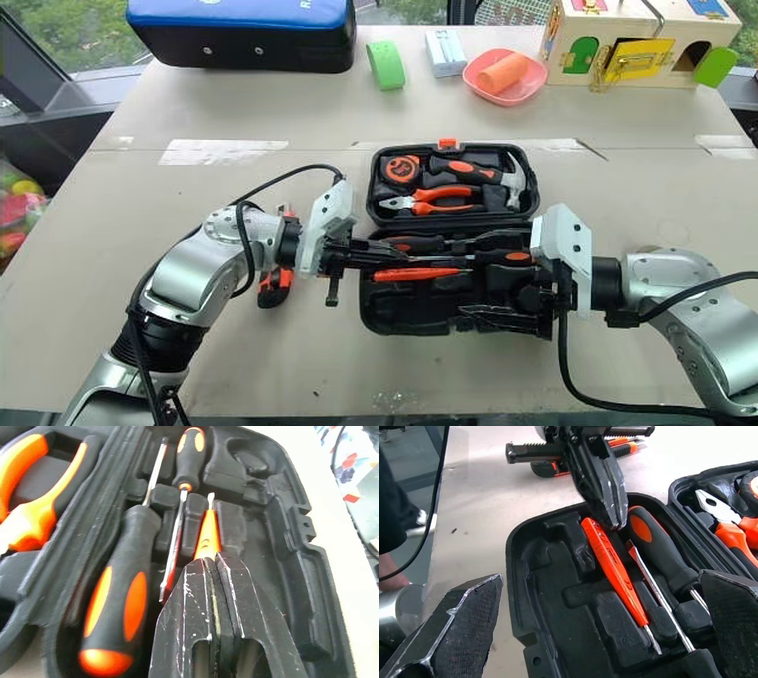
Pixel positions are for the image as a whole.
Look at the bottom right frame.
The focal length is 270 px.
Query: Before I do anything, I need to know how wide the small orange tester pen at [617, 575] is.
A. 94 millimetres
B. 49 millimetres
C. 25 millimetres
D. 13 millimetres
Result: D. 13 millimetres
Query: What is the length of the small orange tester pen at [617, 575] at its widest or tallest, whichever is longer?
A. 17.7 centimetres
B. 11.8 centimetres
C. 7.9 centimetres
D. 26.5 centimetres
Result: B. 11.8 centimetres
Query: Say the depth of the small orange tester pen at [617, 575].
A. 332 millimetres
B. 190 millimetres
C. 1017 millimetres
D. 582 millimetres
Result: B. 190 millimetres
